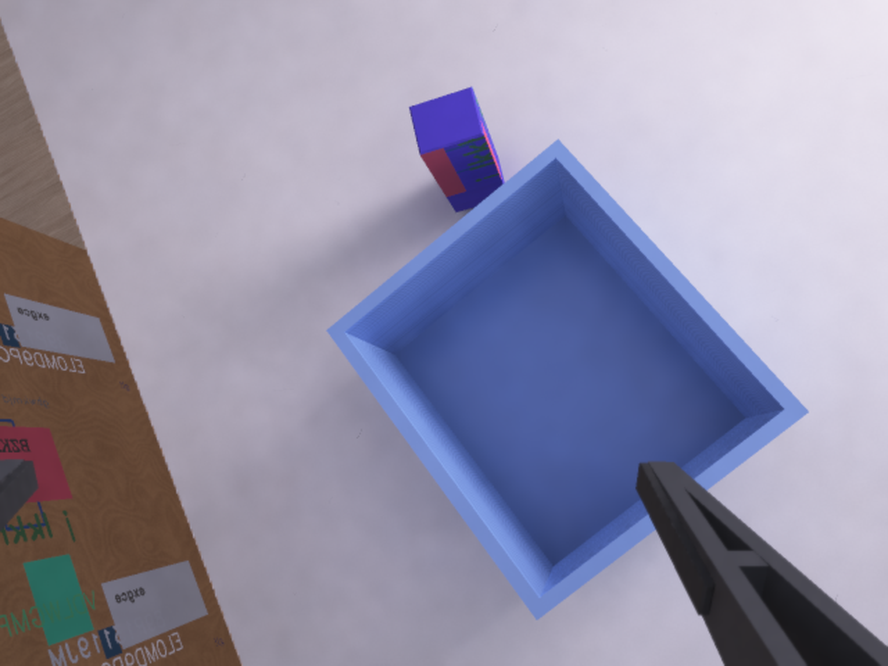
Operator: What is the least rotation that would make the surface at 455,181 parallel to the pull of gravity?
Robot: ~0 degrees
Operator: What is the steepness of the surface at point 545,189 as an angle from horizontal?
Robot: ~90 degrees
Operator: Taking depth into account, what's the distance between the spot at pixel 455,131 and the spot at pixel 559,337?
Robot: ~11.4 centimeters
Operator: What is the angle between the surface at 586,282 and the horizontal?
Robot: ~0 degrees
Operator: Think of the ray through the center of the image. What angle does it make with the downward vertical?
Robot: ~16 degrees
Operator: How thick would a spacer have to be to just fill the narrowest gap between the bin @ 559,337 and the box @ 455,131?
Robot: ~2.2 centimeters
